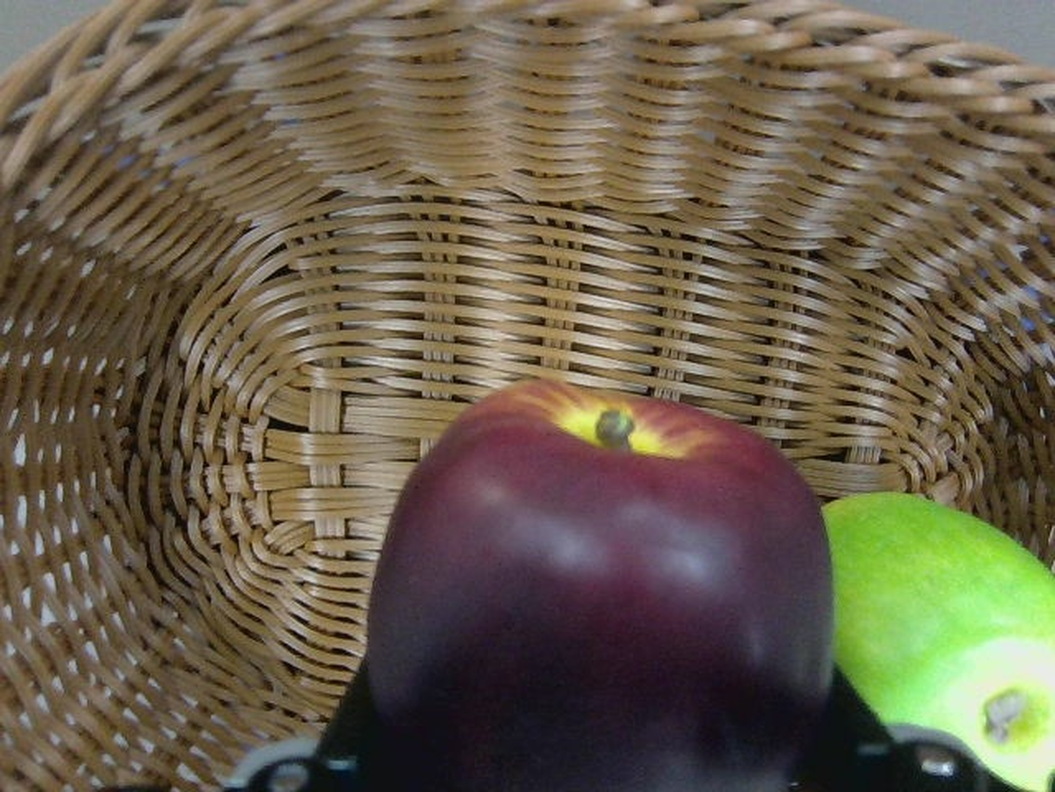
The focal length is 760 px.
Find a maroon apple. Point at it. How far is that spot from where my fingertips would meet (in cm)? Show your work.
Where the fingertips would meet: pixel (589, 677), depth ≈ 16.0 cm
Maroon apple: pixel (602, 611), depth ≈ 11.5 cm
Ahead = object depth - fingertip depth = 11.5 - 16.0 = -4.5 cm
Right of the fingertips ≈ -0.1 cm
Down from the fingertips ≈ -2.7 cm
Straight-line distance = √(ahead² + right² + down²) = √((-4.5)² + (-0.1)² + (-2.7)²) = 5.2 cm
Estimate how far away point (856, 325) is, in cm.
23.0
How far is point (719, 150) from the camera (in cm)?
19.4
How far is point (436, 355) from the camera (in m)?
0.218
